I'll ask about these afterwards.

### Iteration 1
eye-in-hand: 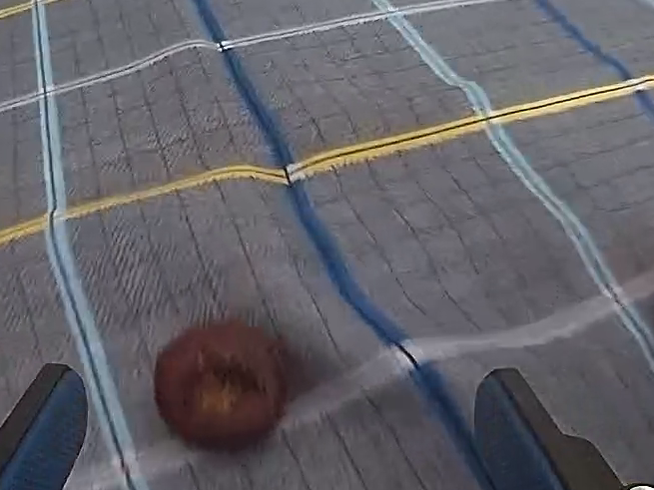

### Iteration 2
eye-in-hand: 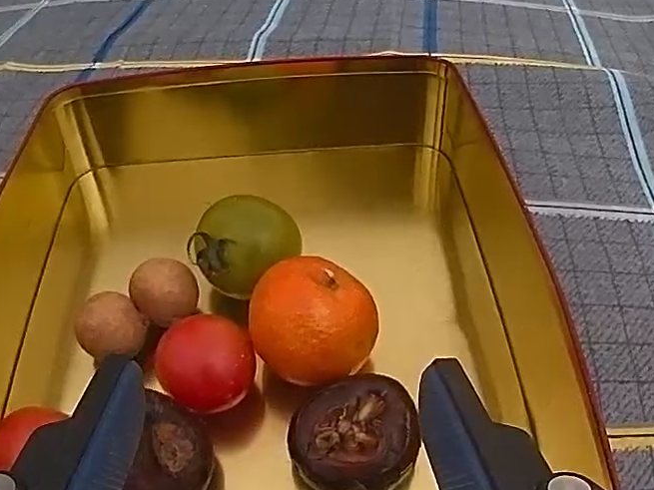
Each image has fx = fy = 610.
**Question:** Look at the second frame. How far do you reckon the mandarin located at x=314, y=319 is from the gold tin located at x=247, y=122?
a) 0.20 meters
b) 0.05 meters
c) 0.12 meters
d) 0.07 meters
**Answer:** c

